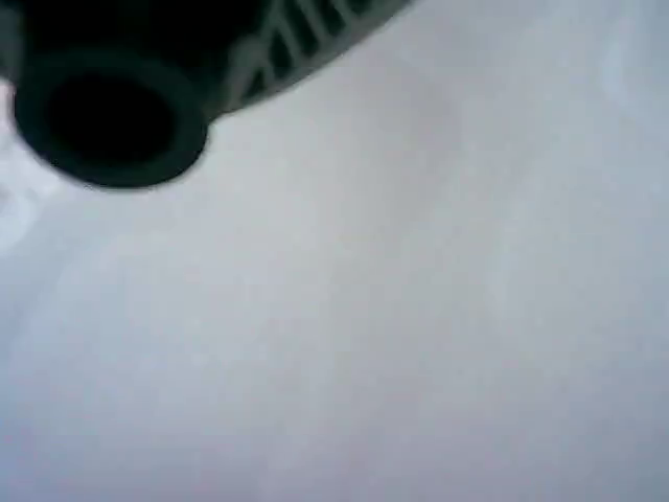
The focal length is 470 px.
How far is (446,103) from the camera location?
20.7 centimetres

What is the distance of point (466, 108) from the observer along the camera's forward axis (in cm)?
20.8

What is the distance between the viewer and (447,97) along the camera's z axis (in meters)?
0.21

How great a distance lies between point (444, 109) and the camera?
8.17 inches

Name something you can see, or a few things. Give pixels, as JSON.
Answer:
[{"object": "black sleeve", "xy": [110, 121]}]
